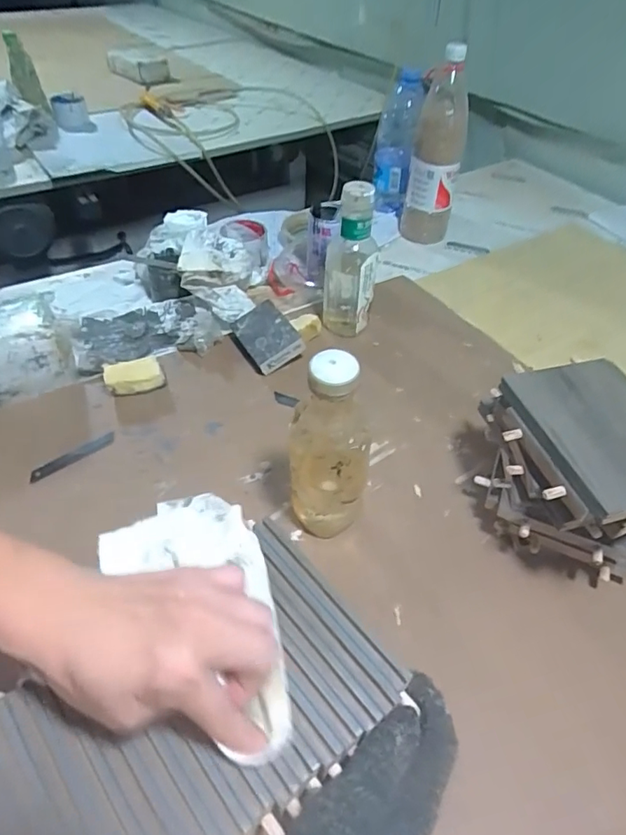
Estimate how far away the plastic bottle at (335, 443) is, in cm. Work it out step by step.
Edge pixels: (329, 348), (329, 537)
True span ≈ 16.8 cm
Span in pixels = 537 − 348 = 189 px
Focal length ≈ 520 px
Distance = focal length × true span ÷ span in pixels = 520 × 16.8 ÷ 189 = 46.2 cm
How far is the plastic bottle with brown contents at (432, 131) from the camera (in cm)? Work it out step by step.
Edge pixels: (459, 42), (419, 243)
True span ≈ 35.5 cm
Span in pixels = √((459 − 419)² + (243 − 42)²) = 205 px
Distance = focal length × true span ÷ span in pixels = 520 × 35.5 ÷ 205 = 90.0 cm
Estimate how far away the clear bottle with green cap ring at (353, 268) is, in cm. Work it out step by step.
Edge pixels: (361, 181), (341, 336)
True span ≈ 21.0 cm
Span in pixels = √((361 − 341)² + (336 − 181)²) = 156 px
Distance = focal length × true span ÷ span in pixels = 520 × 21.0 ÷ 156 = 70.0 cm
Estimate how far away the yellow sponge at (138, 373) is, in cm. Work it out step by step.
Edge pixels: (104, 382), (163, 371)
True span ≈ 7.5 cm
Span in pixels = √((163 − 104)² + (382 − 371)²) = 60 px
Distance = focal length × true span ÷ span in pixels = 520 × 7.5 ÷ 60 = 65.0 cm
